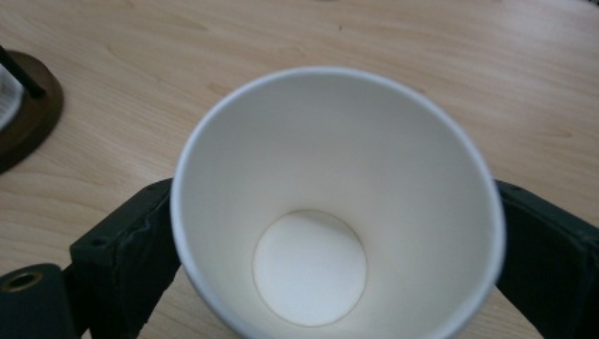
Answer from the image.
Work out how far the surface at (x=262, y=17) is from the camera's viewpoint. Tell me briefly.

Looks like 25.6 cm.

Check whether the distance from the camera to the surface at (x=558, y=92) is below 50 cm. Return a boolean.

True

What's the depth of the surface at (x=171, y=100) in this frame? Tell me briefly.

Around 20.6 cm.

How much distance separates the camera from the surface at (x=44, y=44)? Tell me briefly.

Close to 23.0 cm.

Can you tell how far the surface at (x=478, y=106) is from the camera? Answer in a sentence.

The depth is 21.3 cm.

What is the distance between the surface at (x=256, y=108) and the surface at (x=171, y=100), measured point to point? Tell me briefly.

Around 14.7 cm, point to point.

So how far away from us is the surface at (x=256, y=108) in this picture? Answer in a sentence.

Its depth is about 8.3 cm.

